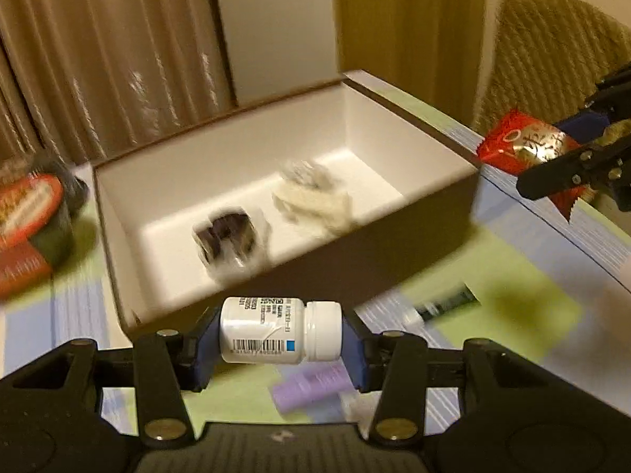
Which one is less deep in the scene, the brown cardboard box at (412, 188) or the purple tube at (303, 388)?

purple tube

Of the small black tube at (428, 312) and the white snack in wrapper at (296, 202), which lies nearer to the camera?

small black tube

